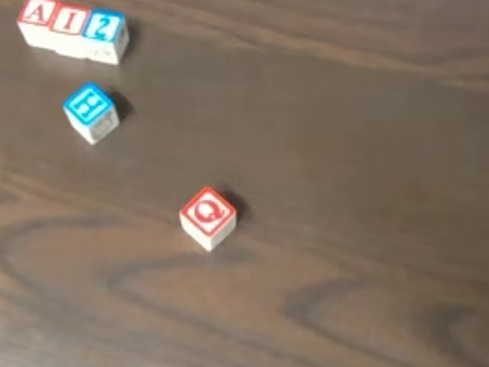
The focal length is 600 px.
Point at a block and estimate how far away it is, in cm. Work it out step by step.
Position in the image: (210, 212)
Opposite edges: (190, 200), (227, 236)
Span in pixels = √((227 - 190)² + (236 - 200)²) = 52 px
True span ≈ 3.8 cm
Depth = focal length × true span / span in pixels = 600 × 3.8 / 52 = 43.8 cm
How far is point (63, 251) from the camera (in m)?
0.470
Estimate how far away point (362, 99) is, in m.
0.483
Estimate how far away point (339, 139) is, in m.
0.474
